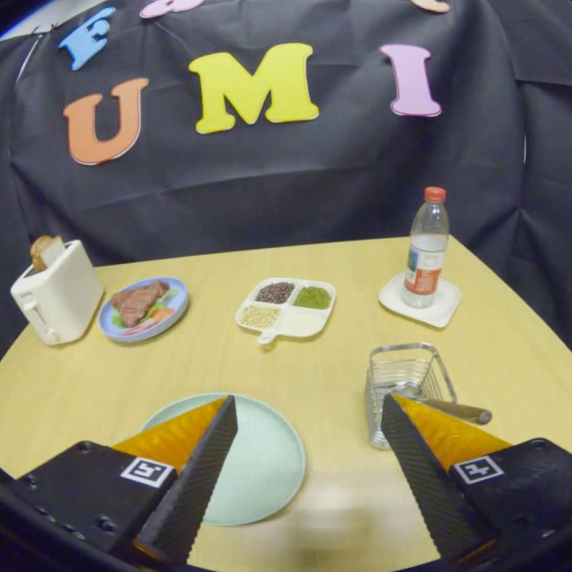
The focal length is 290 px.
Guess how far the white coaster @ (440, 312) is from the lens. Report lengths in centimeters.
47.3

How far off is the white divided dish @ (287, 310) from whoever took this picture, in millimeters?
490

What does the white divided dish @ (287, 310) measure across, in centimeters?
16.4

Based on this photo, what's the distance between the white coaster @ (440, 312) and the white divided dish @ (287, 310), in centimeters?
26.7

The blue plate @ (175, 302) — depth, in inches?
20.3

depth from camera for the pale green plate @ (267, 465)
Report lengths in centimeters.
24.8

